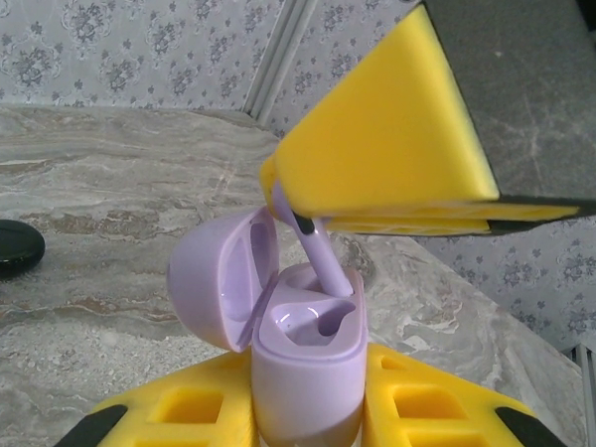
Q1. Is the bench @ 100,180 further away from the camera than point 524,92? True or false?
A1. true

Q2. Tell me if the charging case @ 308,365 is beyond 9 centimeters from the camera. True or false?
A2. false

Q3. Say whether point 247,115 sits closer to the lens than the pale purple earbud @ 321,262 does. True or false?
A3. false

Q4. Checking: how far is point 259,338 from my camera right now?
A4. 6.6 centimeters

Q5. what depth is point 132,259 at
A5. 34.3 centimeters

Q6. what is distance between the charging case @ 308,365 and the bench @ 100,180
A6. 41.5 centimeters

